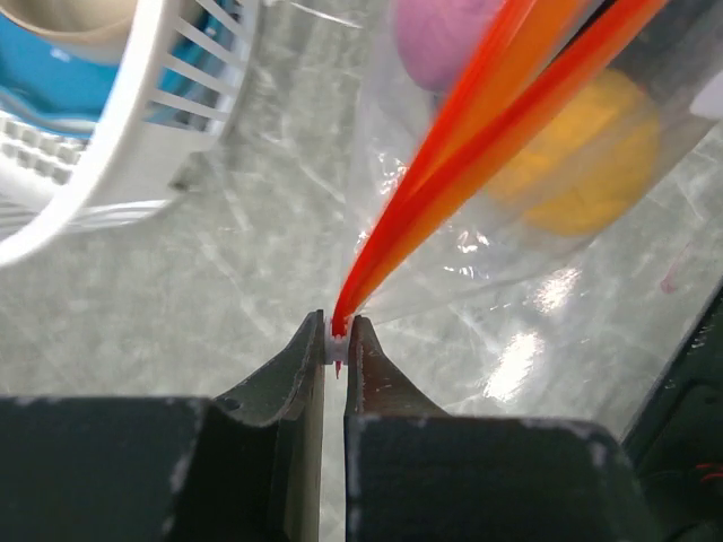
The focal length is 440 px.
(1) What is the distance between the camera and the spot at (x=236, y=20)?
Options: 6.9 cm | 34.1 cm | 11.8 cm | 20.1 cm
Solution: 34.1 cm
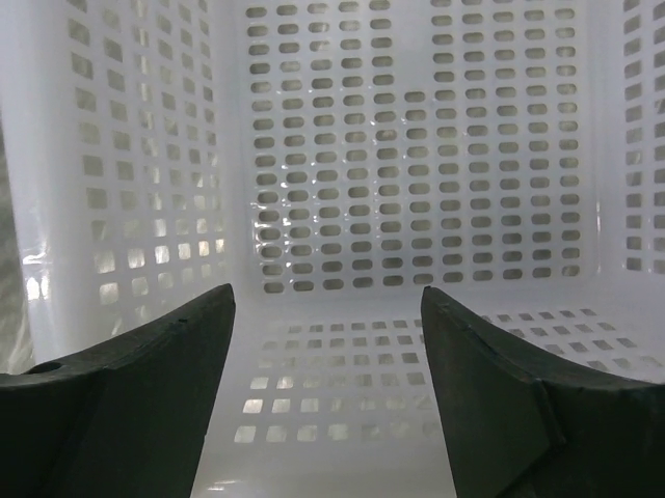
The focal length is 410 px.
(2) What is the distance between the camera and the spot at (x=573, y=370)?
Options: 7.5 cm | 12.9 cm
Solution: 7.5 cm
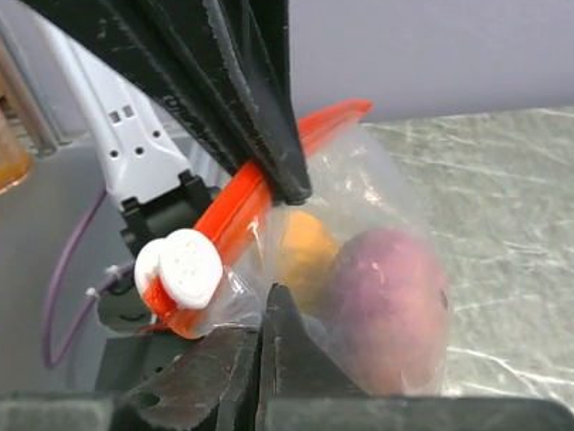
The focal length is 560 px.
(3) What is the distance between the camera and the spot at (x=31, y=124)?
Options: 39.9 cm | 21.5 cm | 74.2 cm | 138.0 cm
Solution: 74.2 cm
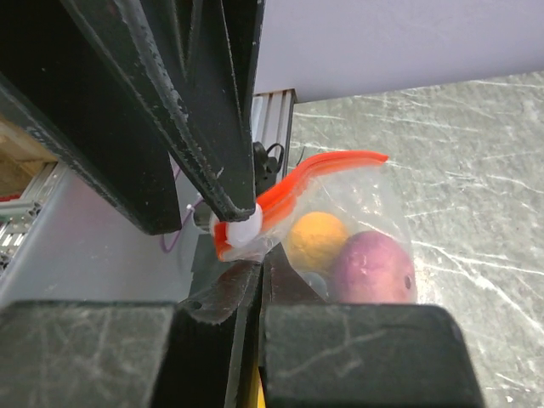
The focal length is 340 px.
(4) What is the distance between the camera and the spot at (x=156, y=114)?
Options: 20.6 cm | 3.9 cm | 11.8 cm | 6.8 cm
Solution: 6.8 cm
